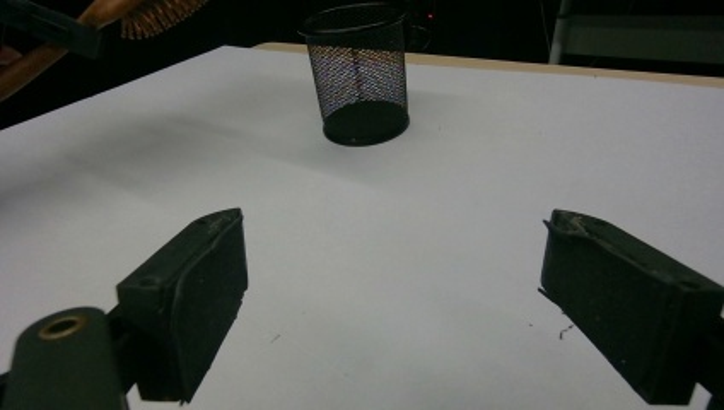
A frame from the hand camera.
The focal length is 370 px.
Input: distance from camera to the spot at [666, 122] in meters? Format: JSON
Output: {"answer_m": 0.295}
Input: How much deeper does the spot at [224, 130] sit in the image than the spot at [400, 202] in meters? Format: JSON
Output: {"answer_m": 0.130}
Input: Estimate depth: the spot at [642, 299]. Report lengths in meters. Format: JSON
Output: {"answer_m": 0.066}
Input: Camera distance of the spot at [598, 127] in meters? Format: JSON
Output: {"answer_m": 0.302}
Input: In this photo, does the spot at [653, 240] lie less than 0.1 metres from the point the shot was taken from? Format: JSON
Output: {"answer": false}
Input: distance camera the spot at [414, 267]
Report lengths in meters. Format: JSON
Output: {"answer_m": 0.212}
